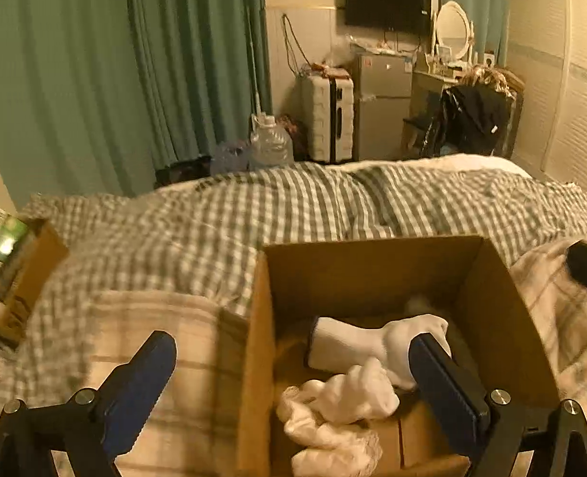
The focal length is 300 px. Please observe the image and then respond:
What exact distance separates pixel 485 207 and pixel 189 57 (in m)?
2.09

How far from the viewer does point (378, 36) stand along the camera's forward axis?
5.846 ft

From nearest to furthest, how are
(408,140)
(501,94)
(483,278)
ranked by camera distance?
(483,278)
(501,94)
(408,140)

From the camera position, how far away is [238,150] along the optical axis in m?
1.84

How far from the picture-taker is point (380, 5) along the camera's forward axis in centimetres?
160.2

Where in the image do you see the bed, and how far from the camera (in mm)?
[255, 221], 370 mm

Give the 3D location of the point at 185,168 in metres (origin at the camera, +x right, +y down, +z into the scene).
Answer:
(-0.794, -0.517, 2.033)

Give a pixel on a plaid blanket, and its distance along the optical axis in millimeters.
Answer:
(192,387), 207 millimeters

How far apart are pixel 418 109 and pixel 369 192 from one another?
72.16 inches

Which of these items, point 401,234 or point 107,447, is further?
point 401,234

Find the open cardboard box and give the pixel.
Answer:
(255, 355)

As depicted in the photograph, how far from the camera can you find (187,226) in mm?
340

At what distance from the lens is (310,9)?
163.2 centimetres

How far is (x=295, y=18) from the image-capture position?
65.38 inches

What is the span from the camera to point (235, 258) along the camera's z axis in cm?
32.5

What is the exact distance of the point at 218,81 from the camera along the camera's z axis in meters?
1.87

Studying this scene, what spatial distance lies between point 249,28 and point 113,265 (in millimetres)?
2096

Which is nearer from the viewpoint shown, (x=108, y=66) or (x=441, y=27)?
(x=108, y=66)

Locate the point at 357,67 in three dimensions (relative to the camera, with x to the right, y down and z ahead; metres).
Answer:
(0.412, -1.099, 1.645)

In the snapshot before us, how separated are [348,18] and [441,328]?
2.23 m
